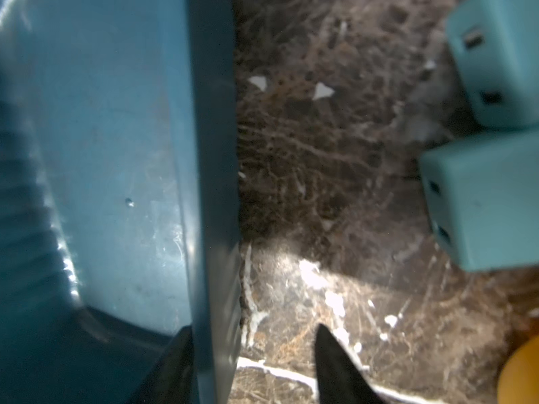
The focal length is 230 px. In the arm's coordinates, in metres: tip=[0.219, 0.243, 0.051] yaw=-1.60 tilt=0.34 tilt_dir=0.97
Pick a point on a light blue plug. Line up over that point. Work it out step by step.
Light blue plug: at (500, 180)
Spot straight below the gripper: (271, 280)
Offset right in the image: about 0.075 m
Offset up in the image: about 0.063 m
Image right, in the arm's axes = (cos(yaw), sin(yaw)) = (cos(-1.60), sin(-1.60)) = (-0.029, -1.000)
Image up, in the arm's axes = (-sin(yaw), cos(yaw)) = (1.000, -0.029)
Move = offset right * image right + offset up * image up = 0.075 * (-0.029, -1.000) + 0.063 * (1.000, -0.029) = (0.061, -0.077) m
Target = tip + move = (0.219, 0.243) + (0.061, -0.077) = (0.280, 0.166) m
Distance to move = sqrt(0.061^2 + (-0.077)^2) = 0.098 m
Lined up already (within 0.02 m)? 0.098 >= 0.02, so no
